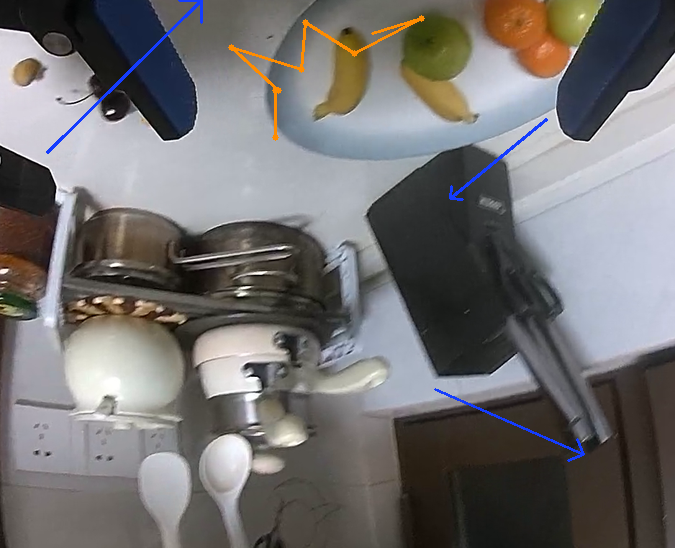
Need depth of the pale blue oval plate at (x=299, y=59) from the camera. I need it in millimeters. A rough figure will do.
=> 317
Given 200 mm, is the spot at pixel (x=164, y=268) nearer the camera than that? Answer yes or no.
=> No.
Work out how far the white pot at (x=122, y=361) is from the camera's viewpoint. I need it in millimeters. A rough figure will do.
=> 454
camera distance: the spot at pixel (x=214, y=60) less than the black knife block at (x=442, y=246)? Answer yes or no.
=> Yes.
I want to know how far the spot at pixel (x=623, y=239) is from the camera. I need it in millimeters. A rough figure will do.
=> 388
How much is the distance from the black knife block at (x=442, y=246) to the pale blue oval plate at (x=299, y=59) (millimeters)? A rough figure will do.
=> 229
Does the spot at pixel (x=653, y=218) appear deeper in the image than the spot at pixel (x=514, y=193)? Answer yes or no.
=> No.
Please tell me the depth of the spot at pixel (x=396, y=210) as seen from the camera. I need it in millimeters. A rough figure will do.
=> 507
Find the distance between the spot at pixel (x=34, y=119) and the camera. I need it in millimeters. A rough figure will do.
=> 343
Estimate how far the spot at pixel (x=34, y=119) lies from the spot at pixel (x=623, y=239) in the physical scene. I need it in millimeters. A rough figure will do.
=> 610
